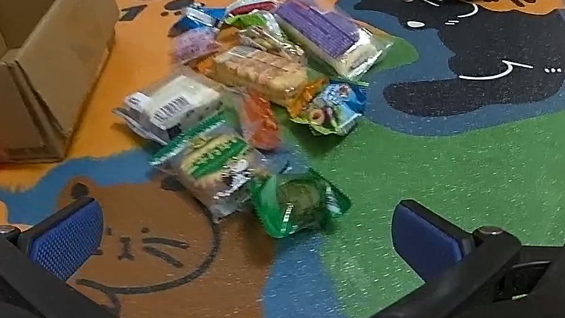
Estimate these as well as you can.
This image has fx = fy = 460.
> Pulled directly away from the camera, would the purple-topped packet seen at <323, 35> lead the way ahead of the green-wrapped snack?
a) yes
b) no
a) yes
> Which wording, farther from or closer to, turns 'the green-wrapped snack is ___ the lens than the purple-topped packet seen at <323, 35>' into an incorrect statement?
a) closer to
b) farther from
b) farther from
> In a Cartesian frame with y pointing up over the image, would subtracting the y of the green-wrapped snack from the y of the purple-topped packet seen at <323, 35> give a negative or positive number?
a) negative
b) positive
b) positive
